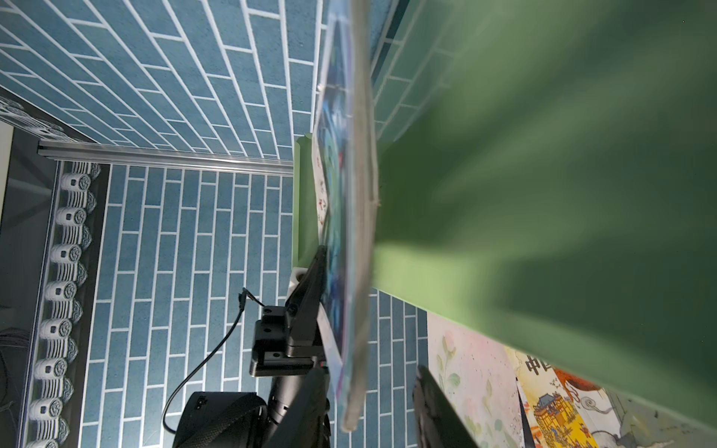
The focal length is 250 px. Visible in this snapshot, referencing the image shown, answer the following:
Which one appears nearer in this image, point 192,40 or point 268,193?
point 192,40

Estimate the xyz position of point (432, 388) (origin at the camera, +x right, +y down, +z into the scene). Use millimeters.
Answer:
(22, 46, 80)

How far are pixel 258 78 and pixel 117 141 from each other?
1.511 ft

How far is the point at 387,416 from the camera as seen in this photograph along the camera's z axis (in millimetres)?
712

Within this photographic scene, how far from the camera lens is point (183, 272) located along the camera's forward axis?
640mm

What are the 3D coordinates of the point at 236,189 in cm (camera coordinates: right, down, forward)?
(-34.9, -11.2, 69.2)

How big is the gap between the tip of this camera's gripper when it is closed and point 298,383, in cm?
13.9

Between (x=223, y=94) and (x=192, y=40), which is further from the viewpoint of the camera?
(x=223, y=94)

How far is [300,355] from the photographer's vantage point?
196 mm

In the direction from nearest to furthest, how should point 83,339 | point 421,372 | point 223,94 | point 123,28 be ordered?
point 421,372 → point 123,28 → point 223,94 → point 83,339

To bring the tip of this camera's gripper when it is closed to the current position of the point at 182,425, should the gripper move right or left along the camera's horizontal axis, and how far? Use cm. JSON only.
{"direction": "left", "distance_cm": 14.4}

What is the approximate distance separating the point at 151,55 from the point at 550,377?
0.668 meters

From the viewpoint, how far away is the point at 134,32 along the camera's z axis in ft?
1.034

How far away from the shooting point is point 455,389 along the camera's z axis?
1.881ft

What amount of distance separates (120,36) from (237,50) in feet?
0.453

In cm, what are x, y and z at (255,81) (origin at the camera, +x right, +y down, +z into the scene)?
(-17.2, -22.7, 40.0)

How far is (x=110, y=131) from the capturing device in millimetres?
546

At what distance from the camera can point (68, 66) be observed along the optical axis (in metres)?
0.367

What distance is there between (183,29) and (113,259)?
1.863 ft

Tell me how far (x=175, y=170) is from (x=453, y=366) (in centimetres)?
83.7

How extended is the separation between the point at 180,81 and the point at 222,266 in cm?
41.2

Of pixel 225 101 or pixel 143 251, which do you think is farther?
pixel 143 251

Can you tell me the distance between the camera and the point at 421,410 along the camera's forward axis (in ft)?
0.254

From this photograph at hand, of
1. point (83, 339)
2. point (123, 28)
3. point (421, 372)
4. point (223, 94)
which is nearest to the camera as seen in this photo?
point (421, 372)

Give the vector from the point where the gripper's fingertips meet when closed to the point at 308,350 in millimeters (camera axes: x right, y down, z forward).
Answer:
(-42, 34, 102)

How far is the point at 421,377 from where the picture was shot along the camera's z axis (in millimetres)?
86

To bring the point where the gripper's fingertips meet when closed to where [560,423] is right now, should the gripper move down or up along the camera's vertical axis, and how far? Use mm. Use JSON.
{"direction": "down", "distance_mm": 165}
